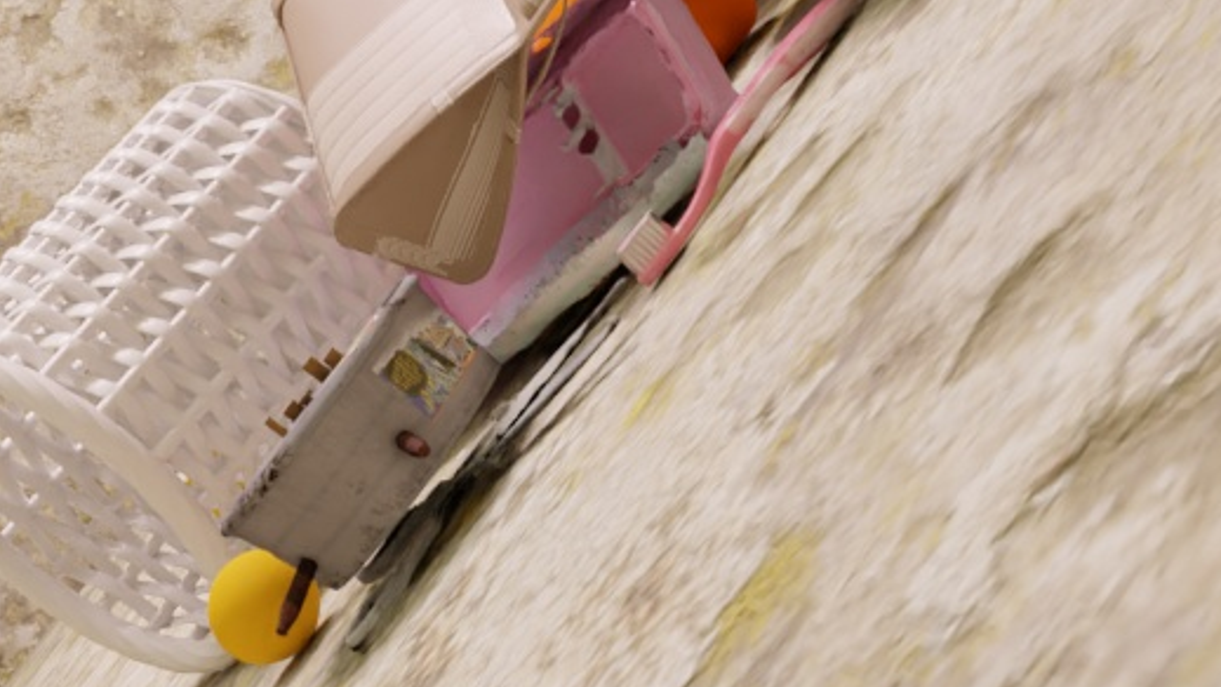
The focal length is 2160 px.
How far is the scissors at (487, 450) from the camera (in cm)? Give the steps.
Edges: (622, 277), (338, 648)
Physical size across the view: about 15.0 cm
Apparent size = sqrt((622 - 338)^2 + (648 - 277)^2) = 467 px
Depth = focal length * physical size / apparent size = 2160 * 15.0 / 467 = 69.4 cm
